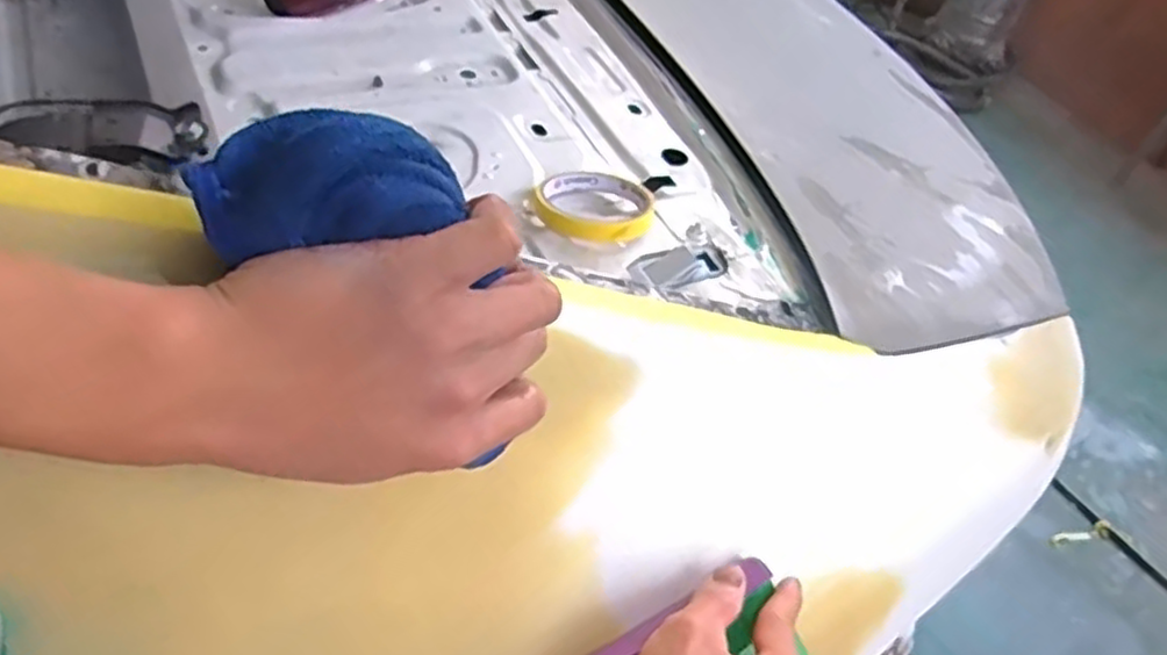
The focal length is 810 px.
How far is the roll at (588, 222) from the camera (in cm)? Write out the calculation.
Endpoints: (531, 198), (654, 217)
Physical size ≈ 9.1 cm
Apparent size = sqrt((654 - 531)^2 + (217 - 198)^2) = 124 px
Depth = focal length * physical size / apparent size = 810 * 9.1 / 124 = 59.4 cm
